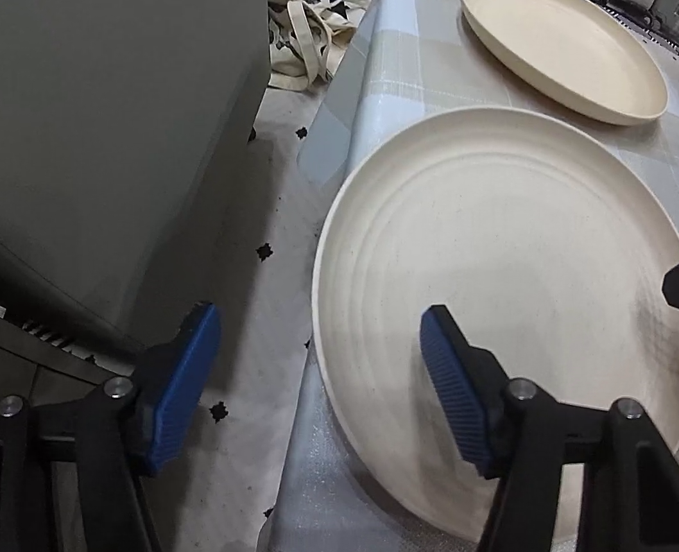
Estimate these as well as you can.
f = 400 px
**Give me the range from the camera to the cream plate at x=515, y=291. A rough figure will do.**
Its depth is about 18 centimetres.

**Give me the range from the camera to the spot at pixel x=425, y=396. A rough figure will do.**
Its depth is about 16 centimetres.

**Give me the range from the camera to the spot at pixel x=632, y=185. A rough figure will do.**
Its depth is about 20 centimetres.

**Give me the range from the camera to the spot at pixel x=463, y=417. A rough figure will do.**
Its depth is about 9 centimetres.

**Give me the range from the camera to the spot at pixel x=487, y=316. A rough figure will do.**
Its depth is about 18 centimetres.

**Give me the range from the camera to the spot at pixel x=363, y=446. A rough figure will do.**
Its depth is about 13 centimetres.

